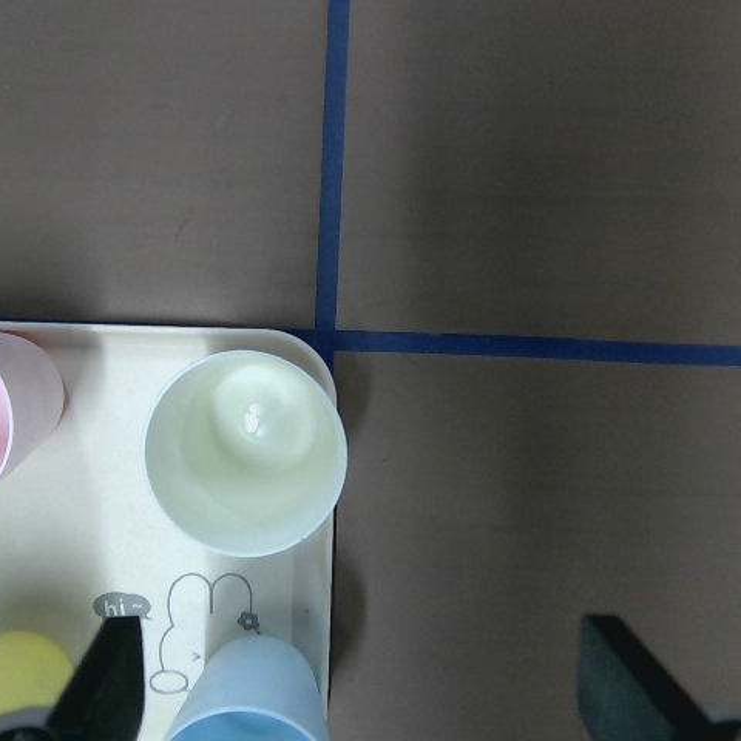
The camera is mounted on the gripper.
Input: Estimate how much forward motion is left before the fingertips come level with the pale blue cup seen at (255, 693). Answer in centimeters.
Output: About 12.2 cm
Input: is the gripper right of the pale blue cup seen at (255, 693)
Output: Yep
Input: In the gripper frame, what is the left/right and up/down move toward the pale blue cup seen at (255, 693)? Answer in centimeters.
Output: Left 3.7 cm, down 8.7 cm
